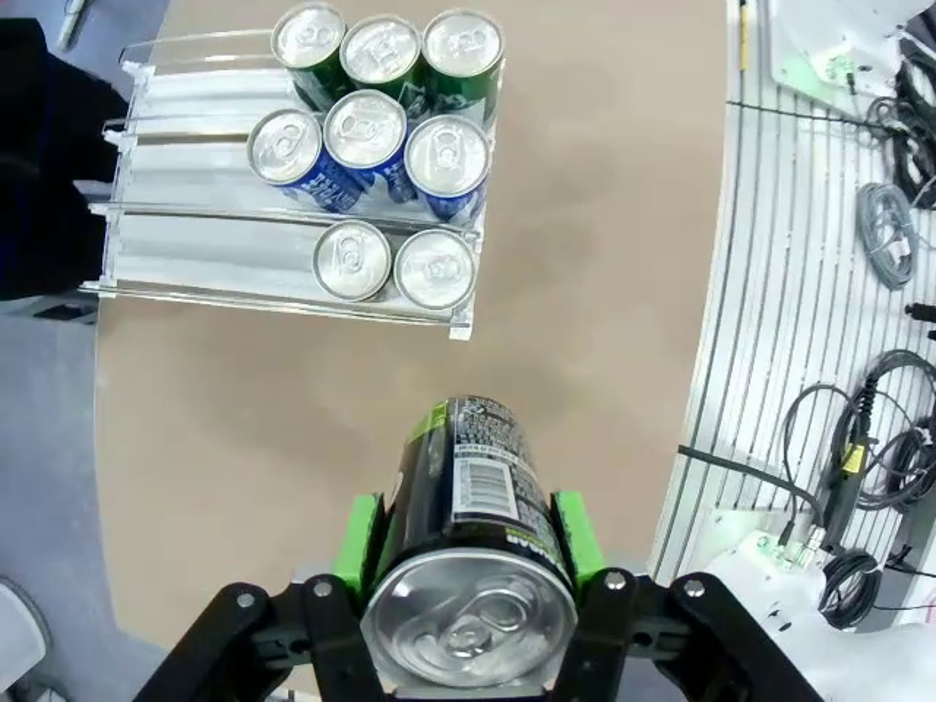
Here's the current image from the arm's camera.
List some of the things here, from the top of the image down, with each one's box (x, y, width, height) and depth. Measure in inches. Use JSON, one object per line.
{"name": "green soda can", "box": [271, 3, 83, 108], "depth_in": 11.5}
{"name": "green soda can", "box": [423, 9, 82, 118], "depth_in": 11.6}
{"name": "green soda can", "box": [341, 15, 88, 106], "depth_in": 11.6}
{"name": "blue soda can", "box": [323, 89, 94, 114], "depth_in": 11.8}
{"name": "blue soda can", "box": [247, 108, 116, 104], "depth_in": 11.9}
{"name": "blue soda can", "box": [405, 114, 86, 110], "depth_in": 11.9}
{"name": "silver soda can", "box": [313, 219, 79, 82], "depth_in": 12.8}
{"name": "silver soda can", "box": [393, 230, 82, 80], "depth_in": 12.8}
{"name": "silver soda can", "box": [361, 396, 215, 291], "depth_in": 4.1}

